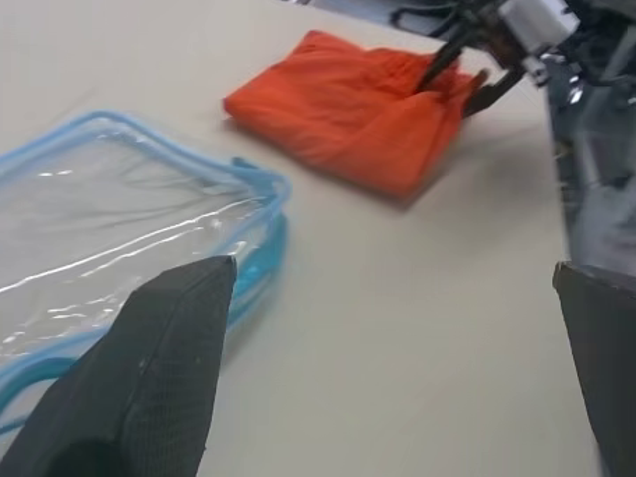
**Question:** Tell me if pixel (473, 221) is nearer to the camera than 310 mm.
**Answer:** Nope.

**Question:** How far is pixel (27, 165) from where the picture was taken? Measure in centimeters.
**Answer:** 38 cm.

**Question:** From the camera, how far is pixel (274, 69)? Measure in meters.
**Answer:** 0.50 m.

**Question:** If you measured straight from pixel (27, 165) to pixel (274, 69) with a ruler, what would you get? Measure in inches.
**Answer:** 9 in.

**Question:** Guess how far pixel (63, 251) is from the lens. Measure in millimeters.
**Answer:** 332 mm.

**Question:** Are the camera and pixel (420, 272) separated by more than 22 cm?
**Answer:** Yep.

